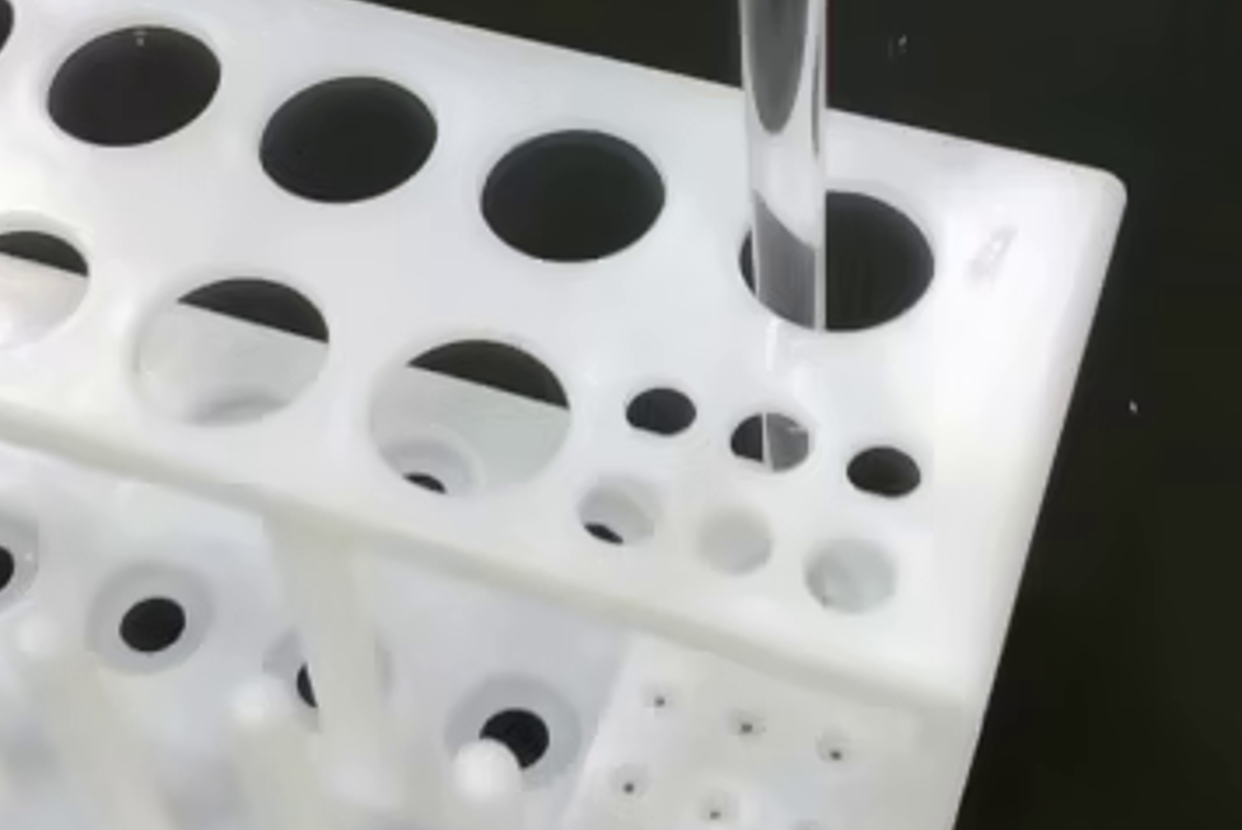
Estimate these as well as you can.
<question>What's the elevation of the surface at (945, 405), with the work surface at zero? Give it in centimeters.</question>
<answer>approximately 8.8 cm</answer>
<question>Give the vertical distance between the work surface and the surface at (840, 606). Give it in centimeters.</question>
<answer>approximately 8.5 cm</answer>
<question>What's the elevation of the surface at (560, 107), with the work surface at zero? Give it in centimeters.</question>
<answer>approximately 8.7 cm</answer>
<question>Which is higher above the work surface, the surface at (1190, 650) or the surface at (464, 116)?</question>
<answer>the surface at (464, 116)</answer>
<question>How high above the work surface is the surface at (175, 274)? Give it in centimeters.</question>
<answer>approximately 8.7 cm</answer>
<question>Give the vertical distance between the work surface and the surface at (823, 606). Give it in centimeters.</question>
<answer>approximately 8.7 cm</answer>
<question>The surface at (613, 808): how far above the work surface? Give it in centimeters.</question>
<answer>approximately 1.6 cm</answer>
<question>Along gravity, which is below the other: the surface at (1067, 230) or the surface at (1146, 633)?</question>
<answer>the surface at (1146, 633)</answer>
